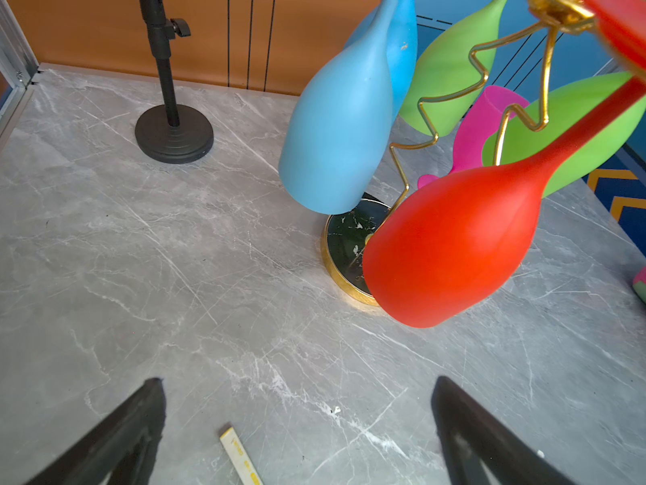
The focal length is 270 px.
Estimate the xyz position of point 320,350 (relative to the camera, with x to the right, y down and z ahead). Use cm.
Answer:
(-0.5, 11.8, 32.0)

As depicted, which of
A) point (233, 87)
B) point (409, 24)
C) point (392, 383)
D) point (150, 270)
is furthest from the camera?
point (233, 87)

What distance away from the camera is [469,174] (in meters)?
0.16

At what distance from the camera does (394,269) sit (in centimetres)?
18.3

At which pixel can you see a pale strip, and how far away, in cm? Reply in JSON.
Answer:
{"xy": [241, 458], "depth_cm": 24.5}

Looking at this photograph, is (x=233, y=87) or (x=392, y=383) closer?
(x=392, y=383)

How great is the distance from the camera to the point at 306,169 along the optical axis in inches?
8.10

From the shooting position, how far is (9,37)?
37.2 centimetres

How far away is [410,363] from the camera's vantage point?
1.134 feet

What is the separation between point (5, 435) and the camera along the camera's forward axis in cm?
20.9

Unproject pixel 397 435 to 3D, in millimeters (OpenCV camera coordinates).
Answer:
(79, 194, 303)

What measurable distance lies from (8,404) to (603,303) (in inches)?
31.43

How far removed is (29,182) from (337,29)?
0.52 metres

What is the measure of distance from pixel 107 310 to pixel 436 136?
0.38m

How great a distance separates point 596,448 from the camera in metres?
0.37

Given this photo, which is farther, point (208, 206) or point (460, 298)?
point (208, 206)

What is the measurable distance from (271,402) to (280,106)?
0.46 metres

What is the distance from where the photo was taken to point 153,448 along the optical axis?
0.08m
